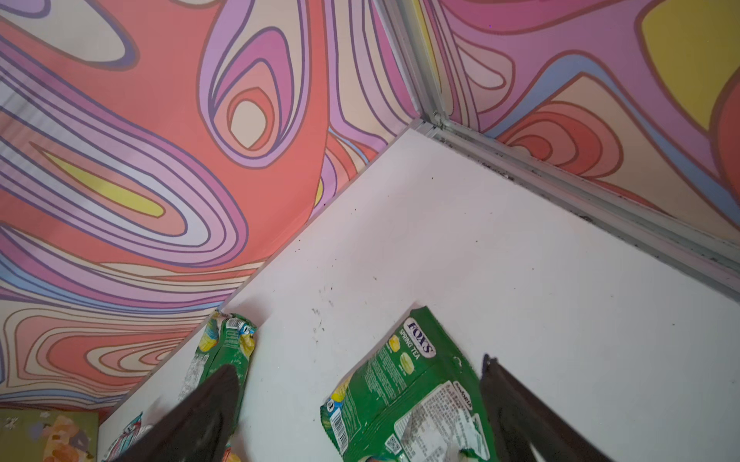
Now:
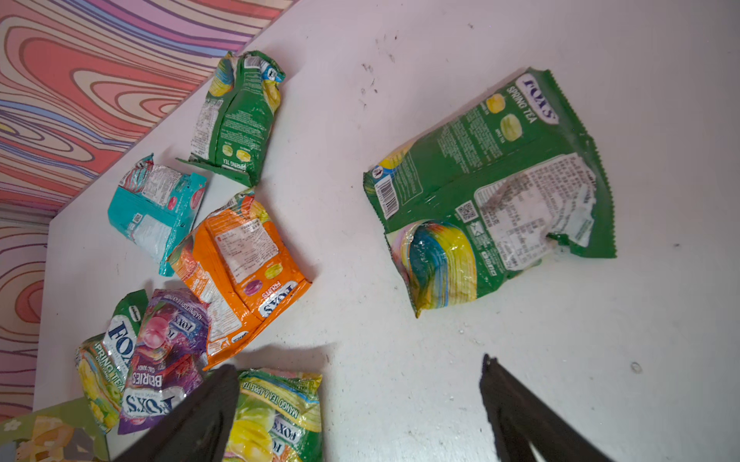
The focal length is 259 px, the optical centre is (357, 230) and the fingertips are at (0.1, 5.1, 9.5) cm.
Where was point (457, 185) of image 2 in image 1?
[382, 418]
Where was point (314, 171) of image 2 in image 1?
[282, 408]
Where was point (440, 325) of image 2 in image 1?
out of view
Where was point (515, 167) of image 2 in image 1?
[414, 399]
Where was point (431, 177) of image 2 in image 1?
[365, 411]
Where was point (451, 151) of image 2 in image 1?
[374, 386]
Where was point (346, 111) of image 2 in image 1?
[304, 348]
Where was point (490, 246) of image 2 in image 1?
out of view
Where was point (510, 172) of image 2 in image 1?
[412, 404]
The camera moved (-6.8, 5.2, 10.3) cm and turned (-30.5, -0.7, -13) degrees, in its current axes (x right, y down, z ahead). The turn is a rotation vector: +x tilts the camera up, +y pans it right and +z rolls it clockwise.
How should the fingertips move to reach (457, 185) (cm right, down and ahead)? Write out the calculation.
Same point in image 1: (382, 418)
Lens distortion: small
Corrected for the turn = (382, 418) rotated by (30.5, 0.7, 13) degrees = (359, 257)
Disparity in x = 359 - 457 = -98 px
Pixels from centre = 359 - 357 = 2 px
Depth = (focal length * move right - pixels from centre * move ahead) / disparity = (259 * (-6.8) - 2 * 10.3) / (-98) = (-1761.2 - 20.6) / (-98) = -1781.8 / (-98) = 18.2 cm
Right of the camera: about 7.0 cm
Down from the camera: about -3.0 cm
Offset = (right, down, depth) - fingertips = (7.0, -3.0, 18.2) - (0.1, 5.1, 9.5) = (6.9, -8.1, 8.7) cm
Between the fingers? no
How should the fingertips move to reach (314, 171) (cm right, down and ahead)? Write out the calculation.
Same point in image 1: (282, 408)
Lens distortion: small, but non-square pixels can throw off triangulation
Depth by eye: about 28.8 cm
Right of the camera: about -4.8 cm
Down from the camera: about -6.1 cm
Offset = (right, down, depth) - fingertips = (-4.8, -6.1, 28.8) - (0.1, 5.1, 9.5) = (-4.9, -11.2, 19.3) cm
Between the fingers? no
